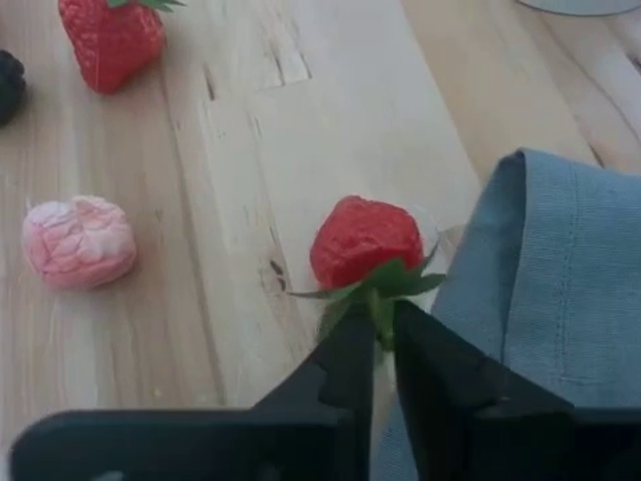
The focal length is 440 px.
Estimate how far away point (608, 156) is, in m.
0.159
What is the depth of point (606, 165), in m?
0.158
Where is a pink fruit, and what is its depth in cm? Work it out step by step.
Pixel: (79, 247)
Edges: (79, 197), (79, 287)
Size in pixels = 287 - 197 = 90 px
Actual size ≈ 2.6 cm
Distance from the camera = focal length * actual size / size in pixels = 440 * 2.6 / 90 = 12.7 cm
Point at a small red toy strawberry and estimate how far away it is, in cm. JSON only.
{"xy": [367, 262], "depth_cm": 11.6}
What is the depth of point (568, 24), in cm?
17.9
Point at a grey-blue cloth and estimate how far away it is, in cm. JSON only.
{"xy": [604, 287], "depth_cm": 12.3}
